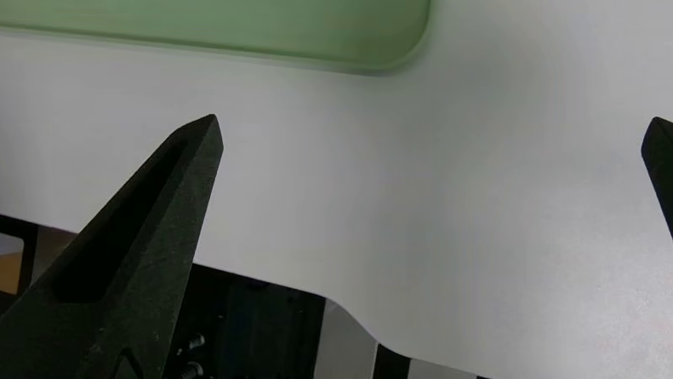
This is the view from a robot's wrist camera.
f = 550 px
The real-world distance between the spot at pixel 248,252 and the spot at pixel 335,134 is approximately 99 mm.
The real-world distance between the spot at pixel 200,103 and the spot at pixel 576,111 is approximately 244 mm.
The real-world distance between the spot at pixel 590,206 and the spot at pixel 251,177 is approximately 212 mm.
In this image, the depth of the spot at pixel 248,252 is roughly 377 mm.
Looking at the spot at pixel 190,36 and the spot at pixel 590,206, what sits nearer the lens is the spot at pixel 590,206.
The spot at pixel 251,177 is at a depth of 374 mm.
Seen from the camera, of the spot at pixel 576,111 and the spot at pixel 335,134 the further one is the spot at pixel 335,134.
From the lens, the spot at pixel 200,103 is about 385 mm away.
